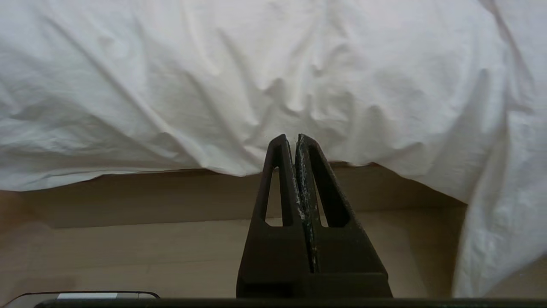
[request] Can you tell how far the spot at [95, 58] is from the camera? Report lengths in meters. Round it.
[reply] Its depth is about 0.40 meters.
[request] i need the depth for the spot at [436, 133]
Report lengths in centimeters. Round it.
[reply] It's 41 centimeters away.
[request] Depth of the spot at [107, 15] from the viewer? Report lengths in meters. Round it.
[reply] Maybe 0.43 meters.
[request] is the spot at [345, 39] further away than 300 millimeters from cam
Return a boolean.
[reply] true
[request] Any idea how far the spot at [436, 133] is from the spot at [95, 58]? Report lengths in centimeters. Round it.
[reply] That's roughly 51 centimeters.
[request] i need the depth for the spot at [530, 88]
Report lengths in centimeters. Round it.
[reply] The spot at [530, 88] sits about 38 centimeters away.
